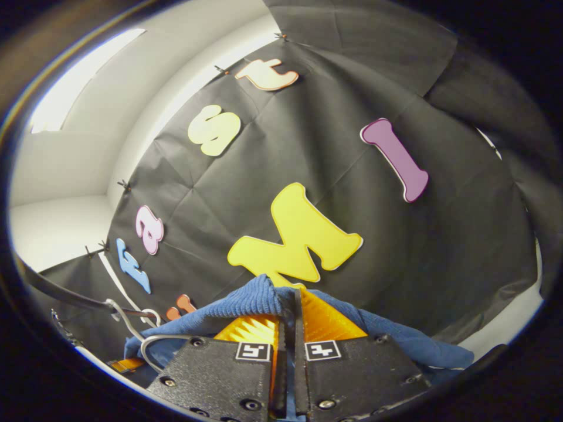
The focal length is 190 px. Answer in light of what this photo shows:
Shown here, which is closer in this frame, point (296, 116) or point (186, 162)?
point (296, 116)

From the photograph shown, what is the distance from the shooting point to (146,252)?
69.3cm

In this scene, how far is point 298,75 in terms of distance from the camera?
0.563 m

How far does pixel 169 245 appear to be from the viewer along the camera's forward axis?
26.00 inches

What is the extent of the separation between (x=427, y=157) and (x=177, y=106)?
1192mm

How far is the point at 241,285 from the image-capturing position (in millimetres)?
590

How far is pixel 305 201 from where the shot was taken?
0.541m

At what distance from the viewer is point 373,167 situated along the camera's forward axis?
510mm

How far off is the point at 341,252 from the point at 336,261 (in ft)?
0.112

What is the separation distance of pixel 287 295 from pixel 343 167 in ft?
1.625

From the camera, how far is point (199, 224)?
63.0 cm

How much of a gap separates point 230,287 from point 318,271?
0.320m

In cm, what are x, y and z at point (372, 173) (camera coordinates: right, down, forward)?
(27.2, -13.1, 51.1)

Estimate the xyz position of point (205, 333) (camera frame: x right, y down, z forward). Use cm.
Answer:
(-5.7, 10.1, 10.1)

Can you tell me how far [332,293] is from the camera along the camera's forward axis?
52.4cm

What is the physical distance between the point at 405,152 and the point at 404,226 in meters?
0.275

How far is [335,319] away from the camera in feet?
0.291

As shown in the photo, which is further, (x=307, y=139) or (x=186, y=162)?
(x=186, y=162)

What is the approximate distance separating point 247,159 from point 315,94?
0.369 meters

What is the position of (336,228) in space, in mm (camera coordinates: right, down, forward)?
(157, 58, 521)
